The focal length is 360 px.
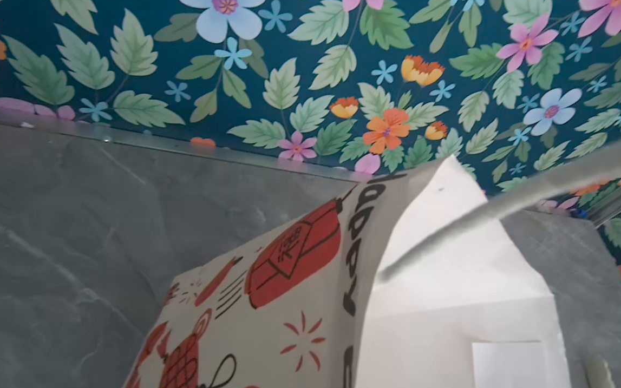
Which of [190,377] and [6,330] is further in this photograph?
[6,330]

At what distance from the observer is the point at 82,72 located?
1.479 feet

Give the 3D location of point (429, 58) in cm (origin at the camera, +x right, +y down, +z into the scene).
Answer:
(15.6, -16.4, 46.6)

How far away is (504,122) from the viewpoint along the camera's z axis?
0.557 meters

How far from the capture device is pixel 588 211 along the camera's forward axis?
77.0cm

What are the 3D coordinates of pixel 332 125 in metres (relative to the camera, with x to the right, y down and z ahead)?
(0.035, -0.091, 0.532)

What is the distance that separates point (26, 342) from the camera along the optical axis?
0.331m

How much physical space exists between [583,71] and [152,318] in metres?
0.630

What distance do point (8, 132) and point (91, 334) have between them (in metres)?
0.238

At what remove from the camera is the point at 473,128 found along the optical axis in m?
0.561

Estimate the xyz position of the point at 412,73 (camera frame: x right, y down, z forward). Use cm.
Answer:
(13.8, -14.9, 48.2)

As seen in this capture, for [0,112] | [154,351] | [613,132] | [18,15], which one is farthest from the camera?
[613,132]

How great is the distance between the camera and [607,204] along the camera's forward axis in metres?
0.739

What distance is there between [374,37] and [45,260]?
0.407 metres

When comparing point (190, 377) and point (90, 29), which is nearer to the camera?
point (190, 377)

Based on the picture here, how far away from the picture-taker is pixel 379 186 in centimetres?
13.5

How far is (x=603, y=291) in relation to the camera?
2.010 feet

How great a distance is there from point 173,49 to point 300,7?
0.485 ft

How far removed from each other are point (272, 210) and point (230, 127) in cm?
12.4

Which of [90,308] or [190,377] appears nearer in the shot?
[190,377]

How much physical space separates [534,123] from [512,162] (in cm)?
8.5

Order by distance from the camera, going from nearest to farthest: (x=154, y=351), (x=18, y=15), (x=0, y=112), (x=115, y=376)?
1. (x=154, y=351)
2. (x=115, y=376)
3. (x=18, y=15)
4. (x=0, y=112)

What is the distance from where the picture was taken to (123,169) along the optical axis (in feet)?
1.500
